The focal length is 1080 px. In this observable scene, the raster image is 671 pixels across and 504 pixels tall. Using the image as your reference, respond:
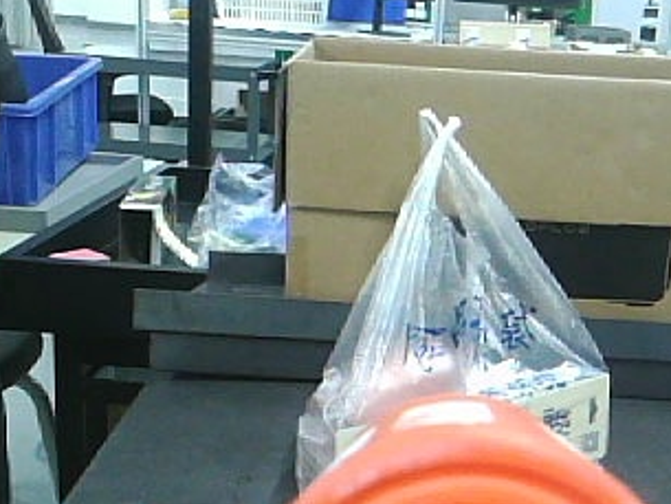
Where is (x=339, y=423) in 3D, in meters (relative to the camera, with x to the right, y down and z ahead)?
(0.003, 0.112, 0.707)

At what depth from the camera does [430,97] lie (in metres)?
0.909

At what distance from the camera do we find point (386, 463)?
0.300 ft

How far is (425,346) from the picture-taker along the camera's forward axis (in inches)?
28.52

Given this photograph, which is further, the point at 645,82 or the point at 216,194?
the point at 216,194

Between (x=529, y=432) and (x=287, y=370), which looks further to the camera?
(x=287, y=370)

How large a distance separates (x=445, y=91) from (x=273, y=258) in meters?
0.313

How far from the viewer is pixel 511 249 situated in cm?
80.5

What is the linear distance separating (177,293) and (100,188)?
76.4cm

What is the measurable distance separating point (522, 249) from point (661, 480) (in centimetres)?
20.9

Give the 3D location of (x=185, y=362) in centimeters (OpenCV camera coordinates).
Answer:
(-13.0, 9.6, 96.8)

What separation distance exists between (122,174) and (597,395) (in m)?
1.116

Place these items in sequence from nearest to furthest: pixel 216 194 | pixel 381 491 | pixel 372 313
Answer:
pixel 381 491, pixel 372 313, pixel 216 194

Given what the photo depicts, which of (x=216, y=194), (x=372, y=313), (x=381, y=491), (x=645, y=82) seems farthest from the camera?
(x=216, y=194)

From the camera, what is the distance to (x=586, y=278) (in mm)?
959

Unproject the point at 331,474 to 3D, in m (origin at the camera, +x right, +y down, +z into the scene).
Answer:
(0.000, 0.019, 0.094)

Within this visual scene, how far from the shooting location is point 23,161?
1502 millimetres

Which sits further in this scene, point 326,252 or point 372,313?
point 326,252

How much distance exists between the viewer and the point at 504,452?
9.1 cm

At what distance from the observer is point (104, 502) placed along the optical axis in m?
0.769

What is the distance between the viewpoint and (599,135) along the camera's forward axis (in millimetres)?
917

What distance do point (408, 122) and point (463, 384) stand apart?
0.895 feet

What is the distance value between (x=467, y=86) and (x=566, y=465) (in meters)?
0.836
